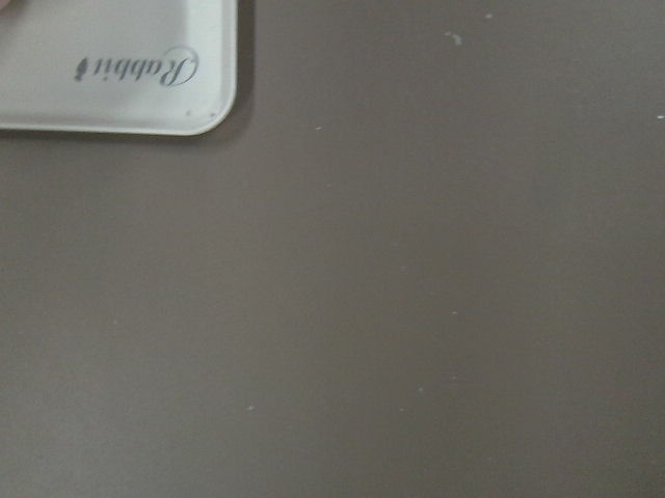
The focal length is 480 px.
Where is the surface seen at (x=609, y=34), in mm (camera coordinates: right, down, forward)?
(183, -144, 319)

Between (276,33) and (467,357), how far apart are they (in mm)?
260

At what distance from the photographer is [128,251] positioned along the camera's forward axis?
0.347m

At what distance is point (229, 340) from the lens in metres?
0.346

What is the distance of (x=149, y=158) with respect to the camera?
341mm

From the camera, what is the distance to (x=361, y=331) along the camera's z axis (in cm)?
34.1

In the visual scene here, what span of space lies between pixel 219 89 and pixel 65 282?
17.8 cm

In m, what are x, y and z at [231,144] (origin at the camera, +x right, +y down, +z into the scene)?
(-0.071, -0.075, 0.337)

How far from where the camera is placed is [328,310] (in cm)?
34.1

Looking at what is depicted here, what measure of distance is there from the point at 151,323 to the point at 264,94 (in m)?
0.181

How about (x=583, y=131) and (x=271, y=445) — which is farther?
(x=271, y=445)

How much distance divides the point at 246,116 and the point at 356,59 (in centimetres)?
8.5

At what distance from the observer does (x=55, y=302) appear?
13.86 inches

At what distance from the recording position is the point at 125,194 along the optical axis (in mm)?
344

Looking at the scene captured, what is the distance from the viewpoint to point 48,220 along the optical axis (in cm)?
34.9

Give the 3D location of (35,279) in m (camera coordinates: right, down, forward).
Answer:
(-0.217, 0.020, 0.352)

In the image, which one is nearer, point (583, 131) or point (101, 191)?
point (583, 131)

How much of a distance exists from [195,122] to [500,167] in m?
0.211

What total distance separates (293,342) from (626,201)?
24.7 cm

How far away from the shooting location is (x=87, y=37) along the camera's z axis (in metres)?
0.331
